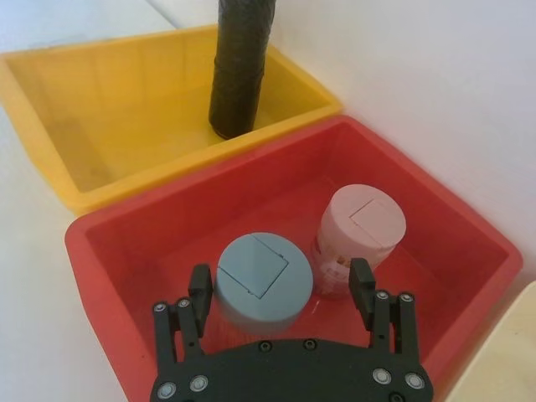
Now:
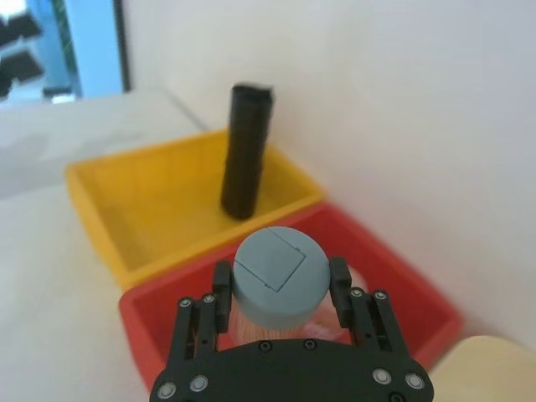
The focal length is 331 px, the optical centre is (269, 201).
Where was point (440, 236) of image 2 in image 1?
[505, 150]
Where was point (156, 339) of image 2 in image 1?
[127, 283]
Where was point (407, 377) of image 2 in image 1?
on the gripper
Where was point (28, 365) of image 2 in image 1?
out of view
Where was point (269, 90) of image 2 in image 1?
out of view
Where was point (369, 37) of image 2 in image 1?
out of view
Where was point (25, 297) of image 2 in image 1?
out of view
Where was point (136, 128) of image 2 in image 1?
[102, 29]
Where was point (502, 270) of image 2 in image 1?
out of view
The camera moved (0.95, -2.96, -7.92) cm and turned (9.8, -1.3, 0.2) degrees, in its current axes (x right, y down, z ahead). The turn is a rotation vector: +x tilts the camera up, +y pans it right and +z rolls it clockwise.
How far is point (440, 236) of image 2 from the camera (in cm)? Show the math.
In image 1: (505, 150)
Lens distortion: small
With the camera's turn undone = (505, 150) rotated by (-9.8, 1.3, -0.2) degrees = (514, 206)
Disparity in x = 514 - 440 = 74 px
Pixels from centre = 514 - 269 = 245 px
Depth = (focal length * move right - pixels from centre * move ahead) / disparity = (331 * 0.95 - 245 * (-7.92)) / 74 = (314.45 - (-1940.4)) / 74 = 2254.85 / 74 = 30.5 cm
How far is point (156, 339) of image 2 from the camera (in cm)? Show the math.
In image 1: (127, 283)
Lens distortion: small
With the camera's turn undone = (127, 283) rotated by (-9.8, 1.3, -0.2) degrees = (128, 346)
Disparity in x = 128 - 156 = -28 px
Pixels from centre = 128 - 269 = -141 px
Depth = (focal length * move right - pixels from centre * move ahead) / disparity = (331 * 0.95 - (-141) * (-7.92)) / (-28) = (314.45 - 1116.72) / (-28) = -802.27 / (-28) = 28.7 cm
